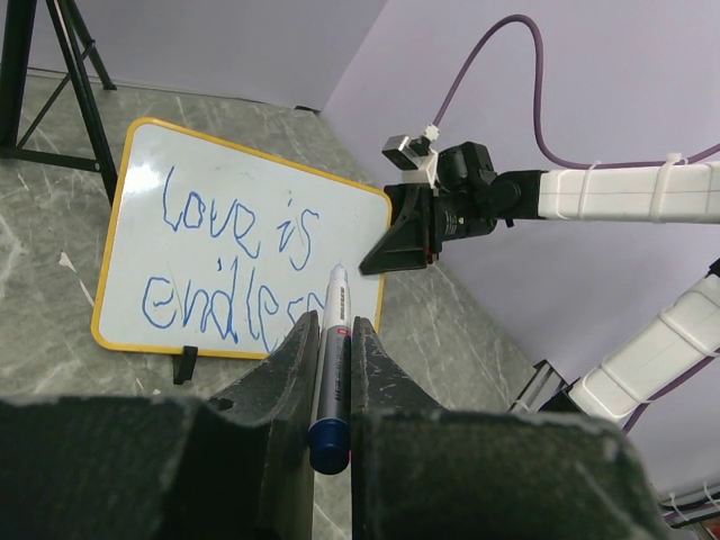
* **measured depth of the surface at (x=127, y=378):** 39.1 cm.
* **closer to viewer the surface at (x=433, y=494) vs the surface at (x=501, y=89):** The surface at (x=433, y=494).
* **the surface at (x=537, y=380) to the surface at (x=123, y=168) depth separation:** 37.8 cm.
